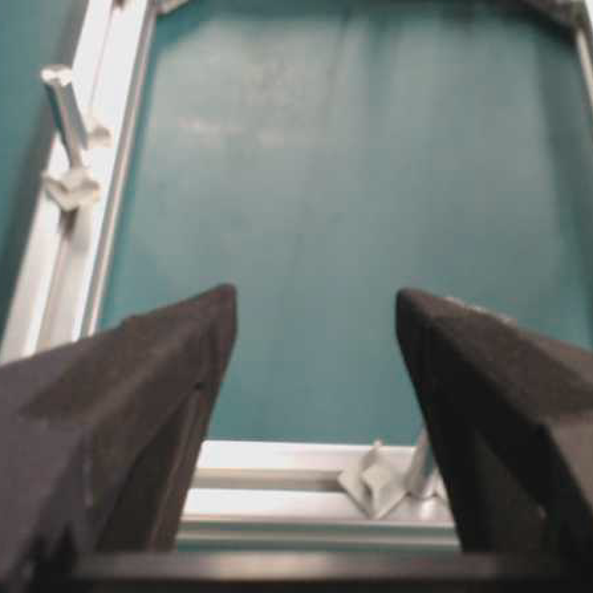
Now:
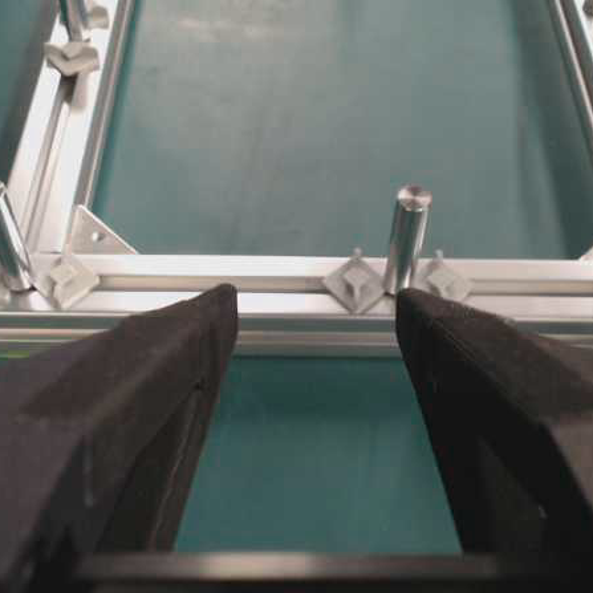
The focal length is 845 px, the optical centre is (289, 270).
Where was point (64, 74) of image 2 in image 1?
[63, 210]
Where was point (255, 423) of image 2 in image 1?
out of view
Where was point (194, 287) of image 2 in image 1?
[199, 477]
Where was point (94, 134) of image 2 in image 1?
[94, 275]
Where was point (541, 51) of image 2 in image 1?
[579, 165]
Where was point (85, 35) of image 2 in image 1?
[86, 160]
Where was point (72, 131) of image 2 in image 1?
[70, 276]
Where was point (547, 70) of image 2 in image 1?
[584, 191]
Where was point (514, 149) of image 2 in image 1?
[547, 289]
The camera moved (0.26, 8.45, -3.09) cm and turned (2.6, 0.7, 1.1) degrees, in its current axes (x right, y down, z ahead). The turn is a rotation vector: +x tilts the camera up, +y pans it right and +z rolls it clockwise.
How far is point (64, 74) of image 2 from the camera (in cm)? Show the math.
Same point in image 1: (63, 210)
Lens distortion: small
Corrected for the turn = (63, 210) rotated by (-2.6, -0.7, -1.1) degrees = (52, 253)
Shift in y = 253 - 74 = 179 px
Pixels from centre = 253 - 270 = -17 px
Depth = (focal length * move down - pixels from centre * move ahead) / shift = (845 * 8.45 - (-17) * (-3.09)) / 179 = (7140.25 - 52.53) / 179 = 7087.72 / 179 = 39.6 cm
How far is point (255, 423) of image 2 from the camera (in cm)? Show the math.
Same point in image 1: out of view, so can't triangulate
Depth by eye ~ 32.6 cm
